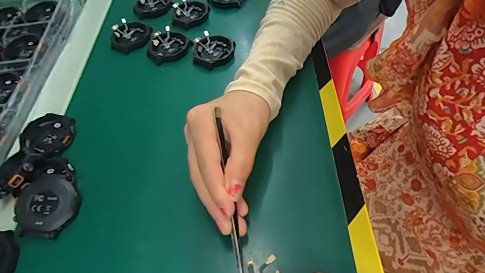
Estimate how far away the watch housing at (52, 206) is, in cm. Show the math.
Opposite edges: (14, 204), (81, 204)
Physical size ≈ 5.7 cm
Size in the image = 81 − 14 = 67 px
Focal length ≈ 300 px
Distance = focal length × physical size ÷ size in the image = 300 × 5.7 ÷ 67 = 25.5 cm
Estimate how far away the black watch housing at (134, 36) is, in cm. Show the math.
Opposite edges: (110, 35), (150, 35)
Physical size ≈ 5.2 cm
Size in the image = 150 − 110 = 40 px
Distance = focal length × physical size ÷ size in the image = 300 × 5.2 ÷ 40 = 39.0 cm
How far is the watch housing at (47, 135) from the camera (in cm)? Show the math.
Opposite edges: (19, 135), (75, 135)
Physical size ≈ 5.7 cm
Size in the image = 75 − 19 = 56 px
Distance = focal length × physical size ÷ size in the image = 300 × 5.7 ÷ 56 = 30.5 cm
